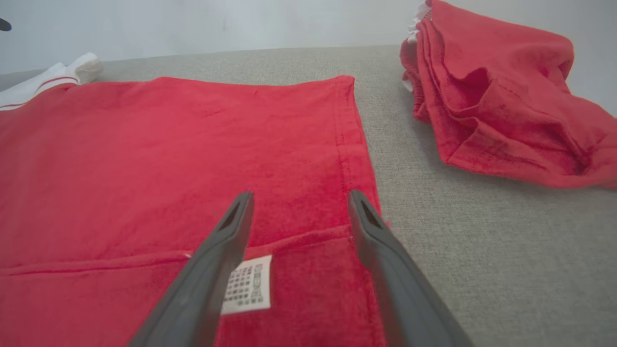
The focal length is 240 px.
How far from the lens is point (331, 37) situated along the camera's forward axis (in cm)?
45.4

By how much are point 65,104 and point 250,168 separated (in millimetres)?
206

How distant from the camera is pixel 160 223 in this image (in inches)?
5.05

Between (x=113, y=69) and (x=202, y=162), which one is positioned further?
(x=113, y=69)

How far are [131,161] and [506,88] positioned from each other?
0.756 feet

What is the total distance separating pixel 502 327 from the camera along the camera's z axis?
0.329 feet

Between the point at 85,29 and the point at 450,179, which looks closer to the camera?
the point at 450,179

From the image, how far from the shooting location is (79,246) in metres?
0.12

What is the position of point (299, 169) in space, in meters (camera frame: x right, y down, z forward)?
(-0.006, -0.014, 0.148)

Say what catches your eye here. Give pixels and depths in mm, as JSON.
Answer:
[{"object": "small white care label", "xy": [248, 285], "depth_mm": 90}]

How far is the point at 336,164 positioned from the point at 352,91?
0.295 feet

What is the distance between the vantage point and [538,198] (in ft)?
0.46

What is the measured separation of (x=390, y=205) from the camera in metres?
0.14

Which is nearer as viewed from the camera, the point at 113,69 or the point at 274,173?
the point at 274,173

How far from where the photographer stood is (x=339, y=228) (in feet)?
0.38

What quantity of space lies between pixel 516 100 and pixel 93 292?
234mm

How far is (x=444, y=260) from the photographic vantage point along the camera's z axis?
0.12 metres

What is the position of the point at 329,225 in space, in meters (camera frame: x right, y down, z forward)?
(0.011, 0.018, 0.124)
